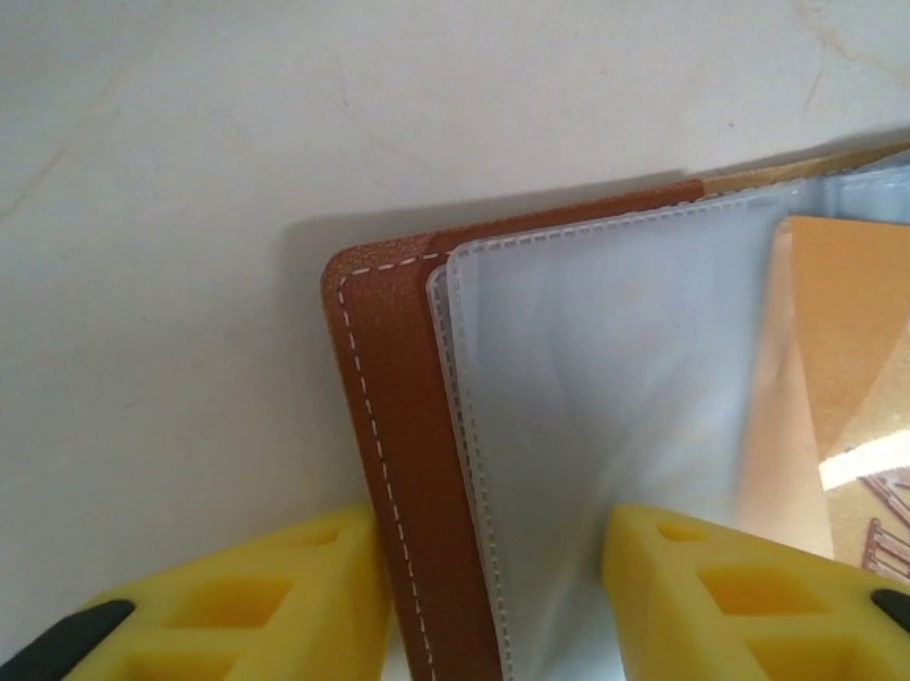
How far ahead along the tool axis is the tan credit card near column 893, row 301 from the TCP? 1.6 cm
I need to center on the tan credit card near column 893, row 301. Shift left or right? right
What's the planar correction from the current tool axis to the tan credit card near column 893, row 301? right: 6.0 cm; up: 3.1 cm
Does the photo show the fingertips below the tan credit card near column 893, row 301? yes
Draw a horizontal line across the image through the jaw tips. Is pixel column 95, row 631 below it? yes
